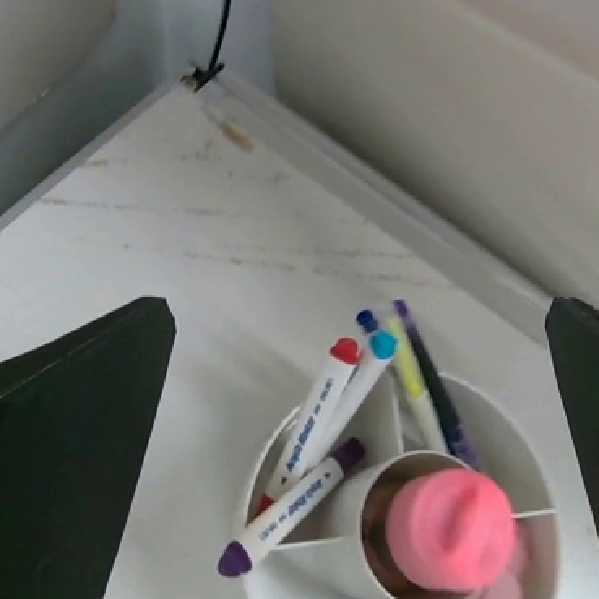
Quick check: width of the pink cap at pixel (x=448, y=523), in centimeters? Round it. 5 centimeters
Let me know the depth of the marker at pixel (x=268, y=528). [centimeters] Round it. 26 centimeters
Identify the one closer to the camera: the pink cap at pixel (x=448, y=523) or the cup. the pink cap
Tell me the distance between the camera and the purple cap at pixel (x=236, y=564). [centimeters] Round it. 24 centimeters
